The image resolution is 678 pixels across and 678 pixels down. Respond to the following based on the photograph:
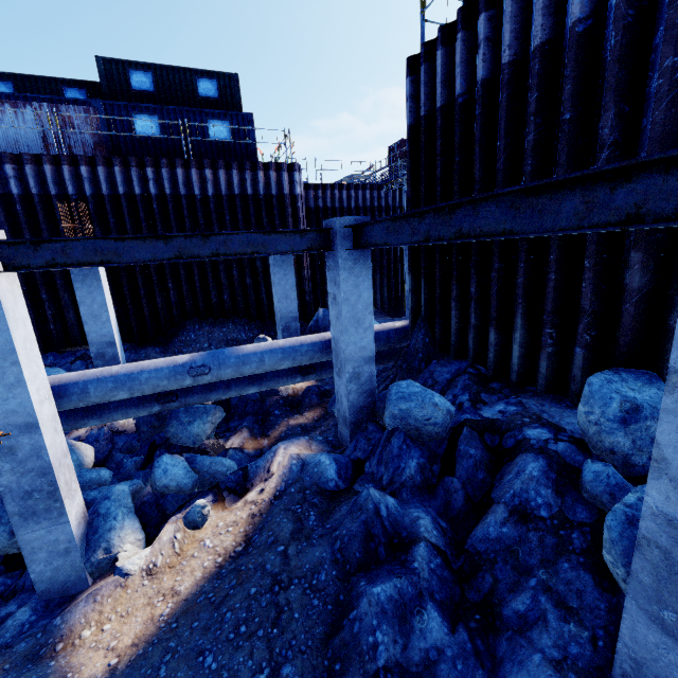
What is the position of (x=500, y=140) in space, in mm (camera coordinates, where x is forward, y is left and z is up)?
(5234, -2495, 3067)

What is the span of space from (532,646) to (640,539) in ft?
4.72

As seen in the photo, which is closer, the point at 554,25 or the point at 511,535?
the point at 511,535

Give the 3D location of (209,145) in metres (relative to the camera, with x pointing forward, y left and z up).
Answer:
(15.02, 5.75, 8.56)

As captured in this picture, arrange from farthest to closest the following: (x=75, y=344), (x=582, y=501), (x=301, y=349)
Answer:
(x=75, y=344), (x=301, y=349), (x=582, y=501)

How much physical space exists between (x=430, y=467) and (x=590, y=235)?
372 cm

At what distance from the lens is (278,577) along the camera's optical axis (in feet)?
12.6

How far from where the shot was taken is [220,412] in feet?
28.0

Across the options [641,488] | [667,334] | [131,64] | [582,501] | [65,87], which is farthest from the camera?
[65,87]

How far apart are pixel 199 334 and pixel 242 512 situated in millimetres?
9353

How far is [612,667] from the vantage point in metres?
2.33

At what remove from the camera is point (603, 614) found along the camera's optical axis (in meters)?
2.68

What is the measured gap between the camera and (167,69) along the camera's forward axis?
15867 millimetres

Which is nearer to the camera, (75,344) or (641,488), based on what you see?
(641,488)

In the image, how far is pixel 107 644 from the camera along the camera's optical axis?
13.0ft

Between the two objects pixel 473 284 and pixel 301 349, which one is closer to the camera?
pixel 473 284

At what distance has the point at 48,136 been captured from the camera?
12.9 metres

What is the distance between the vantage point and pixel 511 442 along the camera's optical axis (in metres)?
4.35

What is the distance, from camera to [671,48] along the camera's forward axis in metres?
3.34

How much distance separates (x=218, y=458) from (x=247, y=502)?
1221 mm

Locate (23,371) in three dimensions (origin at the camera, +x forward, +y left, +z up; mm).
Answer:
(4293, 3991, -409)

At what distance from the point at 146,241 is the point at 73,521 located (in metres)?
4.21

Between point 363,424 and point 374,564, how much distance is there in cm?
272
